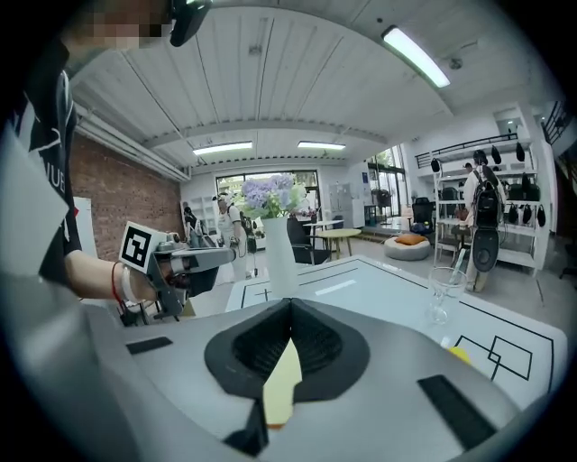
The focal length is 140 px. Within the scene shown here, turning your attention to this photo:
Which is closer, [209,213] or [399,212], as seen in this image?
[209,213]

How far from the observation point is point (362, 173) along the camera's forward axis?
4622 millimetres

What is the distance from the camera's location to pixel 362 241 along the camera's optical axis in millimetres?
3949

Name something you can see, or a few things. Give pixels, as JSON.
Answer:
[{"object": "bread", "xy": [283, 380]}]

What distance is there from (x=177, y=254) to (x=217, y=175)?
453.8cm

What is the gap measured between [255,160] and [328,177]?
2.472 m

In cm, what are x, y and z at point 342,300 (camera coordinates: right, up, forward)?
(13.8, -18.6, 33.1)

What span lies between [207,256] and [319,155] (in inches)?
192.37

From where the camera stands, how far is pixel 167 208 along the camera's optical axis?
2.796 meters

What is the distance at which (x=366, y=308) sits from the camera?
284 mm

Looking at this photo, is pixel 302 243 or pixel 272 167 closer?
pixel 302 243

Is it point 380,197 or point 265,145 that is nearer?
point 265,145

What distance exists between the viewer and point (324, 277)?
47.8 centimetres

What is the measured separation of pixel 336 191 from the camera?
434.9 cm

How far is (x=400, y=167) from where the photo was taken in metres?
4.686

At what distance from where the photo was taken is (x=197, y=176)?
359.3 centimetres

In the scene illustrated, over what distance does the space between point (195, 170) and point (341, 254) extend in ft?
15.951

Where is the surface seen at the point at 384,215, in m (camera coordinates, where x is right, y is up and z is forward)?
(3.762, 0.684, 4.820)
